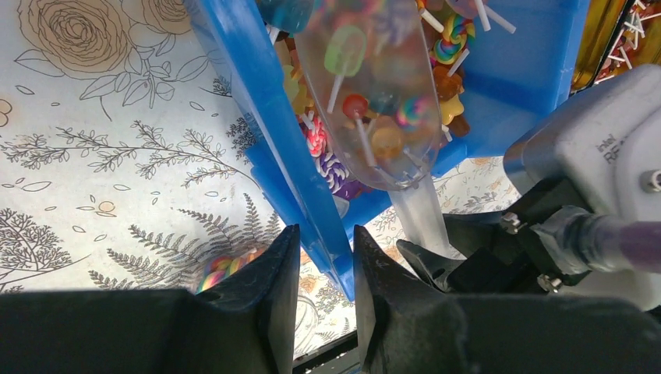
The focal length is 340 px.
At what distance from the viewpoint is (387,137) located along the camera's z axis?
6.61 inches

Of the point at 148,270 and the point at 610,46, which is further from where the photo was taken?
the point at 610,46

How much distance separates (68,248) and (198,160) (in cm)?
8.6

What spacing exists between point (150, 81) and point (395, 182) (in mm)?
136

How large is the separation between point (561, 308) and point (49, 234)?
9.06 inches

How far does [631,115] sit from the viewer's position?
80mm

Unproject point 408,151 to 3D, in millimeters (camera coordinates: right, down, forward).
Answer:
(39, -20, 173)

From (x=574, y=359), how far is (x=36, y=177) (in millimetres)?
216

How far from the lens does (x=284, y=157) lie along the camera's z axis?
0.102m

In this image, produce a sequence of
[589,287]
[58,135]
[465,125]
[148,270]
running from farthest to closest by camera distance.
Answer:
[465,125] > [148,270] > [58,135] > [589,287]

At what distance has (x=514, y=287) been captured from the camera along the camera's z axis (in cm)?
12.4

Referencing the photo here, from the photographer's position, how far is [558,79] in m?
0.171

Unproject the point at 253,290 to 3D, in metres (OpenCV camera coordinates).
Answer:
(-0.018, 0.023, 0.076)

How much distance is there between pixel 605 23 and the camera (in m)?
0.299

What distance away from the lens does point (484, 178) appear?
407 mm

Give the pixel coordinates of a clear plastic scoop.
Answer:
[366,93]

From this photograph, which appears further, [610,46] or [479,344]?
[610,46]

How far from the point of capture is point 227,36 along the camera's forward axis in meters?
0.081
